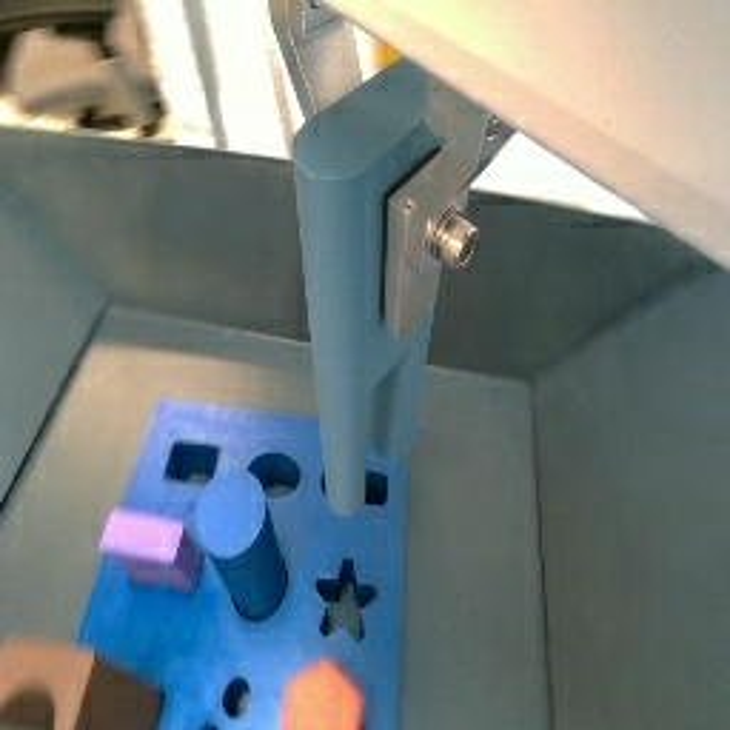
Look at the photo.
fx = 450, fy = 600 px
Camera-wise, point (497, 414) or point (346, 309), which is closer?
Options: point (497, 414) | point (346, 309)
point (346, 309)

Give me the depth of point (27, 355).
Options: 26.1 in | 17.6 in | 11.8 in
17.6 in

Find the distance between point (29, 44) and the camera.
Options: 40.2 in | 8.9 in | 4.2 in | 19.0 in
40.2 in

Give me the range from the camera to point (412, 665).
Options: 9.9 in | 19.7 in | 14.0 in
14.0 in

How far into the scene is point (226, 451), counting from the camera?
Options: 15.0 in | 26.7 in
15.0 in

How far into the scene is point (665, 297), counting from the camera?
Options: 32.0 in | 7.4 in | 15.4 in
15.4 in

